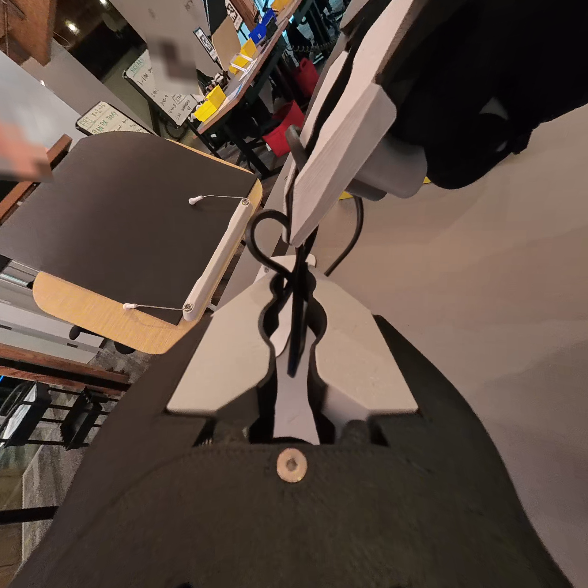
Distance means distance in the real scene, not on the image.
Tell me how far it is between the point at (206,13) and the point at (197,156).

232.4 cm

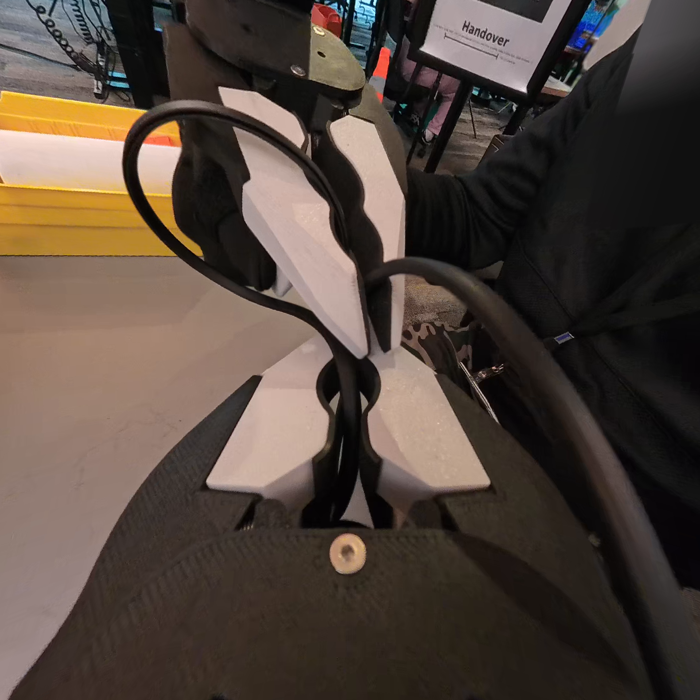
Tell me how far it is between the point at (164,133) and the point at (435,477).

61.6 cm

